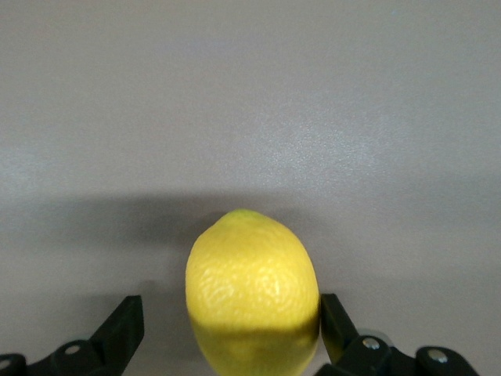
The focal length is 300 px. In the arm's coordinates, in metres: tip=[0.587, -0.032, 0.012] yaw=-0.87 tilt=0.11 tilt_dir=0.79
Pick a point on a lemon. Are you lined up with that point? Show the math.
Lemon: at (253, 295)
Going straight down, the gripper lands at: (232, 299)
Error right in the picture ≈ 0.011 m
Error up in the picture ≈ 0.018 m
Picture right, in the arm's axes = (cos(yaw), sin(yaw)) = (cos(-0.87), sin(-0.87)) = (0.645, -0.764)
Picture up, in the arm's axes = (-sin(yaw), cos(yaw)) = (0.764, 0.645)
Move = error right × picture right + error up × picture up = 0.011 × (0.645, -0.764) + 0.018 × (0.764, 0.645) = (0.021, 0.003) m
Target = tip + move = (0.587, -0.032) + (0.021, 0.003) = (0.608, -0.029) m
Length of the move = √(0.021² + 0.003²) = 0.021 m
Lined up (within 0.02 m)? 0.021 ≥ 0.02, so no
